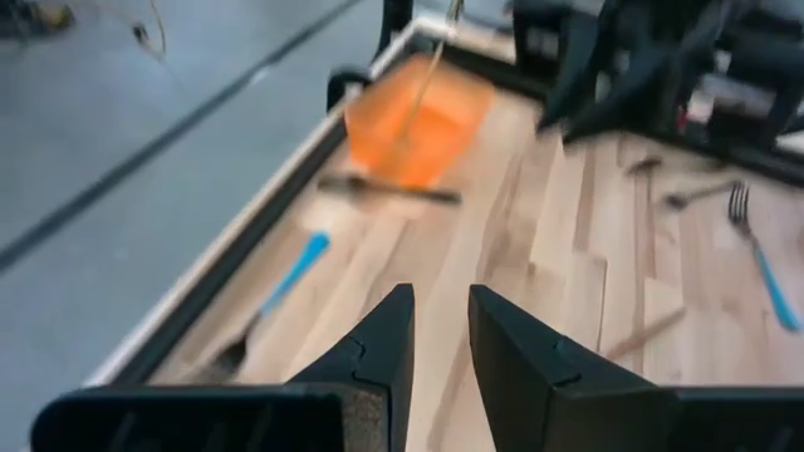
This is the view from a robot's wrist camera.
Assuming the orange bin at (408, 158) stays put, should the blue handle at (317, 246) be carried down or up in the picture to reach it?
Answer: Up.
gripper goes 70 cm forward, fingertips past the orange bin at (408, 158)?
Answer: Yes.
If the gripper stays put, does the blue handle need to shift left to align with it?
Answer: No.
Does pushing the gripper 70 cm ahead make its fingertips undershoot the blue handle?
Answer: No.
